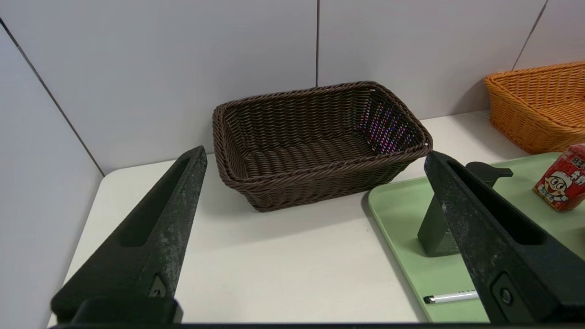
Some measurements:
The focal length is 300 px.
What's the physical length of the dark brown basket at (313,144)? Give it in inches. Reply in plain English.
A ruler laid along the dark brown basket at (313,144) would read about 11.5 in.
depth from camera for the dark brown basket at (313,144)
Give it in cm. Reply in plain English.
The distance between the lens and the dark brown basket at (313,144) is 54.8 cm.
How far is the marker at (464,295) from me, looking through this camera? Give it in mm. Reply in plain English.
Along the camera's viewing axis, the marker at (464,295) is 335 mm out.
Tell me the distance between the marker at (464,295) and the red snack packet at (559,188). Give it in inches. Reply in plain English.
A straight line from the marker at (464,295) to the red snack packet at (559,188) would be 9.0 in long.
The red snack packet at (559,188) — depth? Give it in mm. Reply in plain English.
The distance from the camera to the red snack packet at (559,188) is 412 mm.
